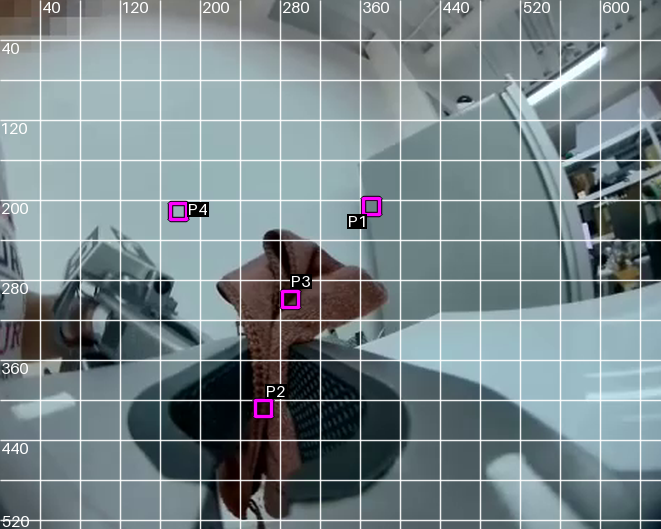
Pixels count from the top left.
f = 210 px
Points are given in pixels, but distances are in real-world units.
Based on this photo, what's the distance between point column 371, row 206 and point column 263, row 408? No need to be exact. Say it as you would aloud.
twenty-eight inches
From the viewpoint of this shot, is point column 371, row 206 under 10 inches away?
no
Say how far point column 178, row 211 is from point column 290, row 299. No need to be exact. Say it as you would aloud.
twenty-three inches
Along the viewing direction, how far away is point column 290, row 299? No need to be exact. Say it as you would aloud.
four inches
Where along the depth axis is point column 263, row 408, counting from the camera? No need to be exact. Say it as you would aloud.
four inches
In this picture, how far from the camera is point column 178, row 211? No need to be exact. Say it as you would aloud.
nineteen inches
